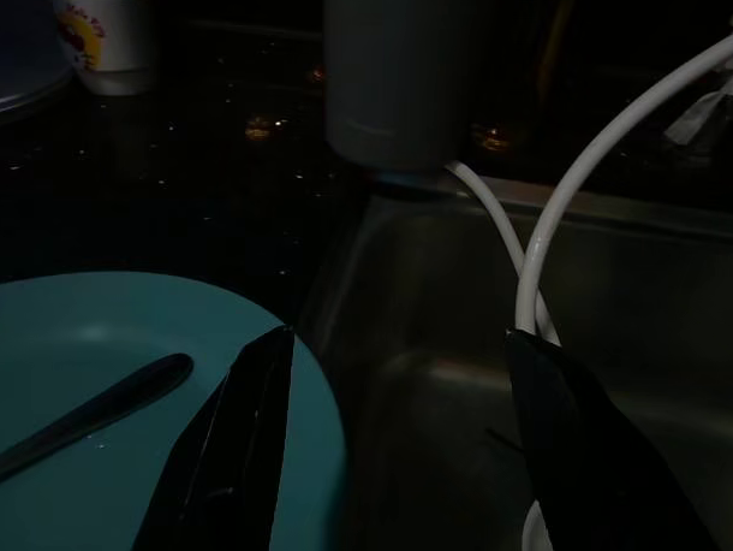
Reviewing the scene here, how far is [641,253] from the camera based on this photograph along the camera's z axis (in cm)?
34.9

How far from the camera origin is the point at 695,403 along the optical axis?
1.387ft

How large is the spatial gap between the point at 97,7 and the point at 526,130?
1.173 feet

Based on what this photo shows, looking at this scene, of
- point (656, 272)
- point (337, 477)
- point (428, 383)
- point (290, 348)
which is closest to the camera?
point (290, 348)

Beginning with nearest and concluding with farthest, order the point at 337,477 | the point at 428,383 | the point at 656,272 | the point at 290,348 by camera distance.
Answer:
the point at 290,348, the point at 337,477, the point at 656,272, the point at 428,383

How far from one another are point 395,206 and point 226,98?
0.657 ft

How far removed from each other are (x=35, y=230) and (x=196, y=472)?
10.23 inches

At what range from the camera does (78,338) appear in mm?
207

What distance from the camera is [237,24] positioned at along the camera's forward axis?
0.44 m

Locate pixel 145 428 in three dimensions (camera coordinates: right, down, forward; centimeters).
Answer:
(-8.3, 5.7, 18.1)

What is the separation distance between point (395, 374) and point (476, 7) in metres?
0.30

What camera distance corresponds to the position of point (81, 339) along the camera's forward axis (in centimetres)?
20.7

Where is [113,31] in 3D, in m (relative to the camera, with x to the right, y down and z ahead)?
(-0.211, -0.203, 0.397)

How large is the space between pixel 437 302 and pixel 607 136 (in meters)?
0.19

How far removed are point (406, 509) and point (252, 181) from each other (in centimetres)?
27.0

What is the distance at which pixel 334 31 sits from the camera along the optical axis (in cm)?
32.1

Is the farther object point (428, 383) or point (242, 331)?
point (428, 383)

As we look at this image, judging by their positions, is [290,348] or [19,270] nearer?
[290,348]

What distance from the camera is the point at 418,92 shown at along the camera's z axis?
0.32 m

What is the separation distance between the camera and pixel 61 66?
41.9cm

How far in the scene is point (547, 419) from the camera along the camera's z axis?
3.53 inches

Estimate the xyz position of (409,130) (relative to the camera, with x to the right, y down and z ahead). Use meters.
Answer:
(0.029, -0.101, 0.336)

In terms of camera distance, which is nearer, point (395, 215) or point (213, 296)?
point (213, 296)
